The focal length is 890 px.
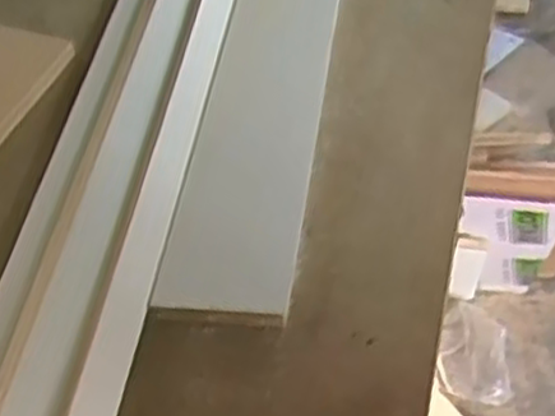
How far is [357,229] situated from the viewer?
766 mm

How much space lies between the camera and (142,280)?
70.5 cm

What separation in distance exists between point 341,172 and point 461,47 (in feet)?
0.676

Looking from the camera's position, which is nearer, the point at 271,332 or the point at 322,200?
the point at 271,332

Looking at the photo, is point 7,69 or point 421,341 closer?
point 421,341

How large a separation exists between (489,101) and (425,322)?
1.523m

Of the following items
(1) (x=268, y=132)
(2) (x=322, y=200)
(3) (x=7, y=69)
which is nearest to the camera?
(2) (x=322, y=200)

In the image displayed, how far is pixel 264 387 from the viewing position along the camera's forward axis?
64.3 centimetres

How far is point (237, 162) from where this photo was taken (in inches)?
39.36

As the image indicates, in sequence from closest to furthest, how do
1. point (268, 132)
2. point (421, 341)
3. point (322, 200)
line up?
point (421, 341), point (322, 200), point (268, 132)

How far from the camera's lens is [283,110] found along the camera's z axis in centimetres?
100.5

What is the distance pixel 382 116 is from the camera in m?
0.851

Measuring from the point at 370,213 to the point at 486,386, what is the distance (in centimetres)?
85.2

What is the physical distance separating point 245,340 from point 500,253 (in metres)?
0.871

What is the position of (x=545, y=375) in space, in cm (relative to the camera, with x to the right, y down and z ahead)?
(47.1, 29.4, 154.3)

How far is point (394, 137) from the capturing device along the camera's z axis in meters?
0.840

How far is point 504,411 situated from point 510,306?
236mm

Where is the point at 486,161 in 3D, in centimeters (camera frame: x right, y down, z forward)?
(35.3, -7.7, 151.7)

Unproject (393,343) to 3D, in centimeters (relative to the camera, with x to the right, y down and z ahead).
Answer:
(8.6, 10.1, 65.3)

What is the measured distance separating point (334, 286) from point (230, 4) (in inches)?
15.73

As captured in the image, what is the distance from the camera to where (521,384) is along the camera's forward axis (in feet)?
5.024

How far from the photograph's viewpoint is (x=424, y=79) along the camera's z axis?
0.881 metres
